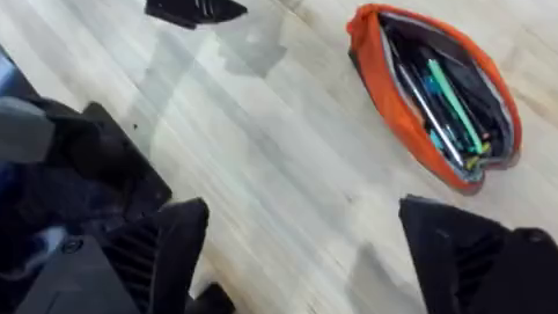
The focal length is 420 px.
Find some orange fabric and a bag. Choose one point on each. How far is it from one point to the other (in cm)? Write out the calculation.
Orange fabric: pixel (367, 46), depth ≈ 45.8 cm
Bag: pixel (439, 92), depth ≈ 44.6 cm
Offset in the image plane ≈ 9.0 cm
Depth offset = 45.8 - 44.6 = 1.2 cm
Distance = √(offset in the image plane² + depth offset²) = √(9.0² + 1.2²) = 9.1 cm
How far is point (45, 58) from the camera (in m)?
0.682
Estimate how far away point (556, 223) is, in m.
0.440
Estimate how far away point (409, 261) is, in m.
0.480
